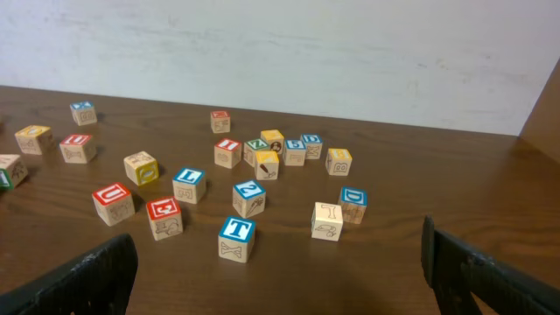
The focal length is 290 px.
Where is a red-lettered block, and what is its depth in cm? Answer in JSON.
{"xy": [114, 202], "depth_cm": 29.8}
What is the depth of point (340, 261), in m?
0.302
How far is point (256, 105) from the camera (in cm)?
62.0
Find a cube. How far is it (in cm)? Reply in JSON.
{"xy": [236, 237], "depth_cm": 27.3}
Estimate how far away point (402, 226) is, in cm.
35.7
